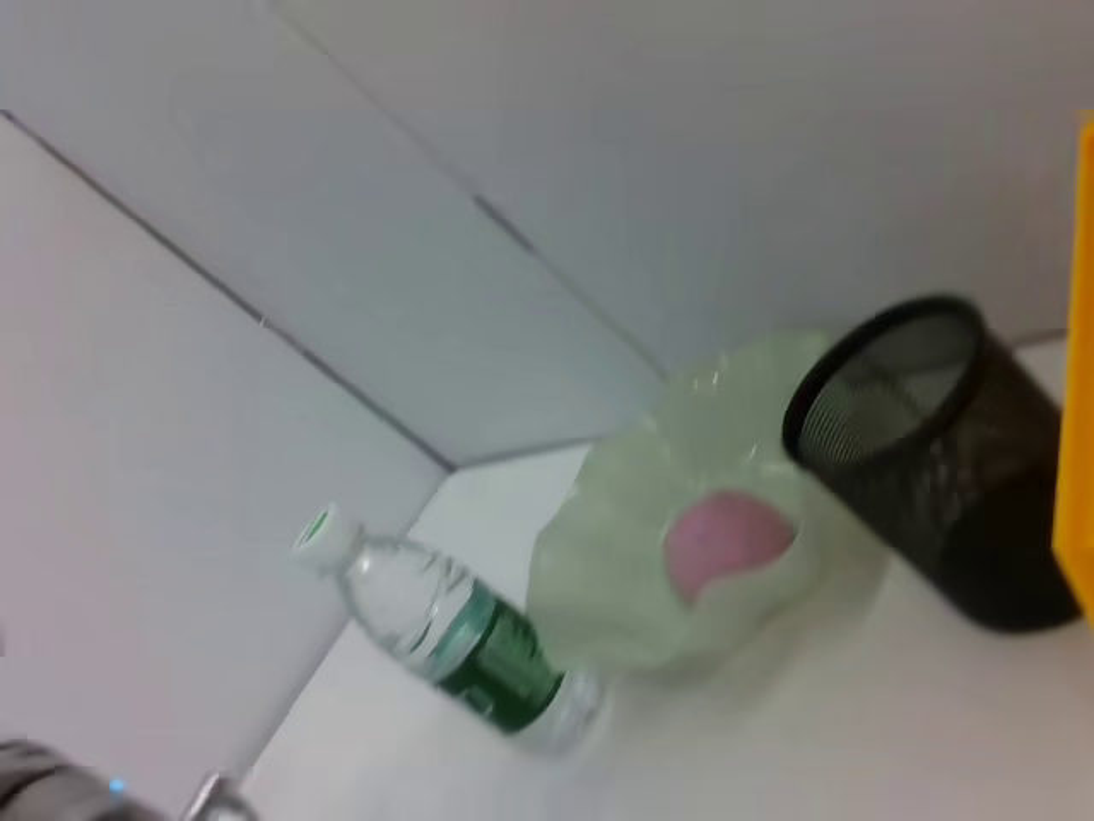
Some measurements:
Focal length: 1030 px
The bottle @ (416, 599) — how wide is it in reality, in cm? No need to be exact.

5cm

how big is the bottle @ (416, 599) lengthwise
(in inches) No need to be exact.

My estimate is 7in.

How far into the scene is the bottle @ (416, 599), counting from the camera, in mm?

Somewhere near 510mm.

